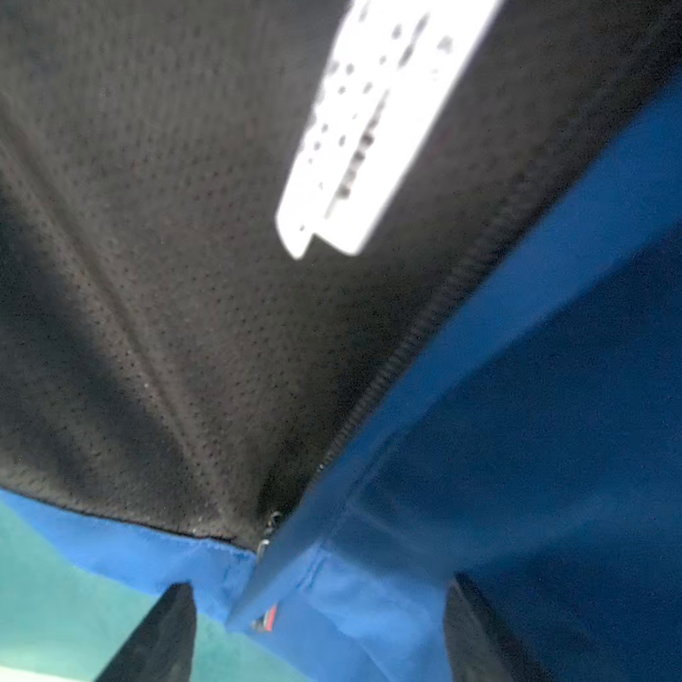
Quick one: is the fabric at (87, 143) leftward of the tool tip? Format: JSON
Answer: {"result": true}
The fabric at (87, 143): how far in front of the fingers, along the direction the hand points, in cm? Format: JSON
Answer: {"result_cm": 0.7}
